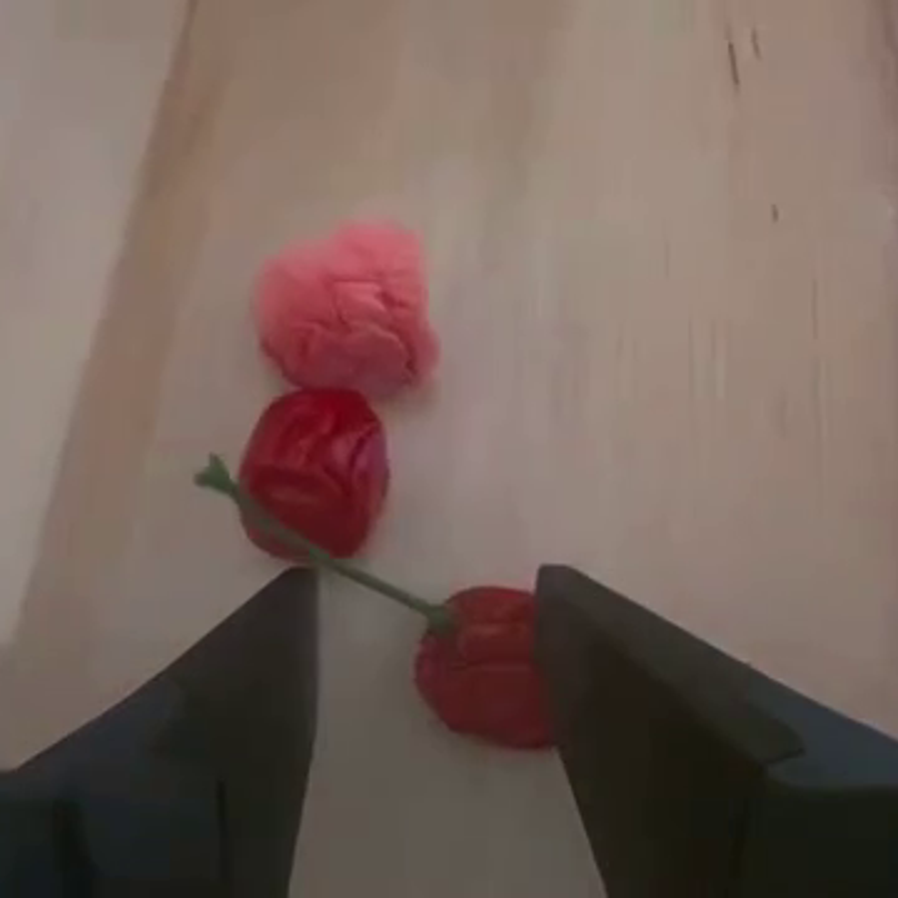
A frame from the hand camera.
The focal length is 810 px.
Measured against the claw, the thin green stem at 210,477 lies left.
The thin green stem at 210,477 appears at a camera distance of 13.3 centimeters.
